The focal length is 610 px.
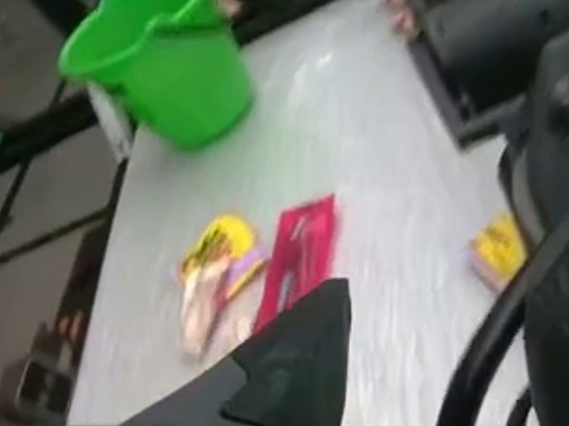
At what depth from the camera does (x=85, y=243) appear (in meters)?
2.389

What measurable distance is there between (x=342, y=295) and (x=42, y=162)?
3208 millimetres

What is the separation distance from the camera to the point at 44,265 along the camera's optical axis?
8.023ft

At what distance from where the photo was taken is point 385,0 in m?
0.663

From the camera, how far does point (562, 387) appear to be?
0.083m

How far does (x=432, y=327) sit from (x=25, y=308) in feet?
7.149

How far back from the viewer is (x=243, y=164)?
23.42 inches

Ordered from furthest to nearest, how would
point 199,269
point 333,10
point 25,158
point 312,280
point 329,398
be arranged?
point 25,158 > point 333,10 > point 199,269 > point 312,280 > point 329,398

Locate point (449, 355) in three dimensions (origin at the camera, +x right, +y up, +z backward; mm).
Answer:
(98, -85, -352)

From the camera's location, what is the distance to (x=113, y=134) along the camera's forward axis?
0.751 meters

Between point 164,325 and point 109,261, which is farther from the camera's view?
point 109,261

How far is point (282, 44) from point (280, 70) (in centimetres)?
5.5

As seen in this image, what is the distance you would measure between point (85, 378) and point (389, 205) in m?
0.274

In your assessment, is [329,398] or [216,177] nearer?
[329,398]

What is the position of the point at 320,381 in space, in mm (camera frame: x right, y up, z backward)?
(5, -21, -78)

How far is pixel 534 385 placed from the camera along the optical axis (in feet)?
0.313

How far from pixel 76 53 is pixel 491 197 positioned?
1.407 feet

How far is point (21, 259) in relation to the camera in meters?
2.565

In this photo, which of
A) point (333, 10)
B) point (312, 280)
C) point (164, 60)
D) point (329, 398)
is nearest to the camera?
point (329, 398)

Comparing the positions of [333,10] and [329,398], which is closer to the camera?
[329,398]

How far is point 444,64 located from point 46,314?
218.6cm

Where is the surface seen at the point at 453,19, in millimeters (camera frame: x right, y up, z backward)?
(66, 76, -231)

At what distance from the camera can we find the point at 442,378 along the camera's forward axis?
1.136ft
